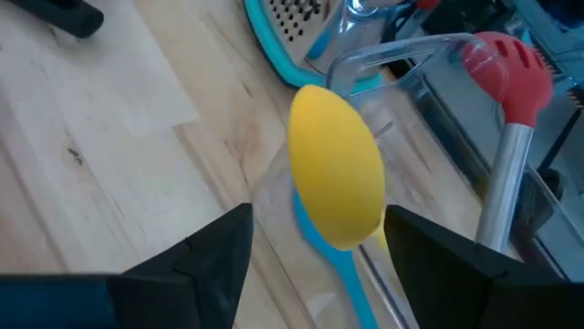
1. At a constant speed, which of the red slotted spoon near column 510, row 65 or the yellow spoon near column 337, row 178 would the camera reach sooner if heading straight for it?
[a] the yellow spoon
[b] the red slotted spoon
a
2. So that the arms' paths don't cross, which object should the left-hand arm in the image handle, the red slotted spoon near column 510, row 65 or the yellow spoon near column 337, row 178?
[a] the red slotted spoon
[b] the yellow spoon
b
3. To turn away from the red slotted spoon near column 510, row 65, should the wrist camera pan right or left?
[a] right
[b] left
b
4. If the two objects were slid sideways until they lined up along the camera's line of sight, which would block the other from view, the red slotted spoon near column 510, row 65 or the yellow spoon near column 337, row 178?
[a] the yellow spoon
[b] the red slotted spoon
a
